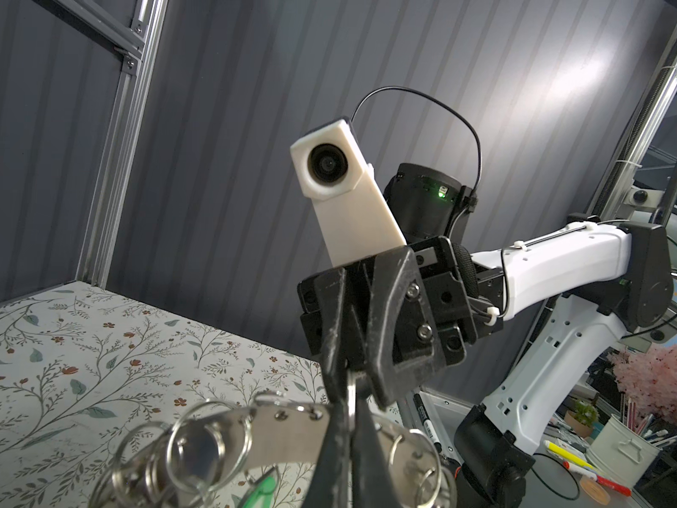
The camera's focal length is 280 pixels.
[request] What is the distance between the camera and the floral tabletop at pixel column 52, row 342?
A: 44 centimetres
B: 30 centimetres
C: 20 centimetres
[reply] A
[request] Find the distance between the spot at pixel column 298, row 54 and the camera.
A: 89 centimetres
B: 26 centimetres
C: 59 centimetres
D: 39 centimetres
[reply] C
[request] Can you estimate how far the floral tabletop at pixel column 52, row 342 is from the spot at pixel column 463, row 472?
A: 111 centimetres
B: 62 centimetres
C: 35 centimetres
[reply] B
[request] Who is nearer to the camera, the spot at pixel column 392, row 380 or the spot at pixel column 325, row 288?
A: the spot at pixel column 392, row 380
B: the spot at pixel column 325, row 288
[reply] A
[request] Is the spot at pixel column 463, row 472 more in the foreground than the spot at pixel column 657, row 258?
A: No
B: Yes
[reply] A
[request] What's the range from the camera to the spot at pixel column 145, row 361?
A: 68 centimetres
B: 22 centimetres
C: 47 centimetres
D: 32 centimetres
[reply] C
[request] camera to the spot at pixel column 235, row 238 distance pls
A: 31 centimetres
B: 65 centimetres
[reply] B
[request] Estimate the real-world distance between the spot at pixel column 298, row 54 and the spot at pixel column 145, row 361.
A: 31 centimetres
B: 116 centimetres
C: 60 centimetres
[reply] C
